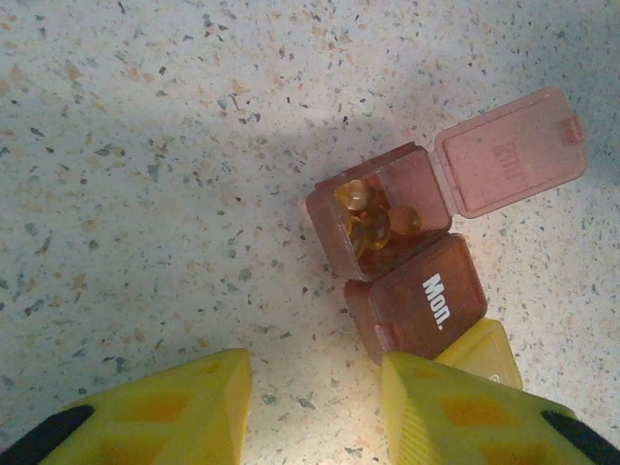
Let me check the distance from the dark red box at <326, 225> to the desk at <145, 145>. 5.0 centimetres
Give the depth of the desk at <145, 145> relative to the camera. 9.5 centimetres
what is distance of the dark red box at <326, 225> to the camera 10.0 centimetres
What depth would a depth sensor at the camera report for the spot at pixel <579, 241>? 18.3 centimetres
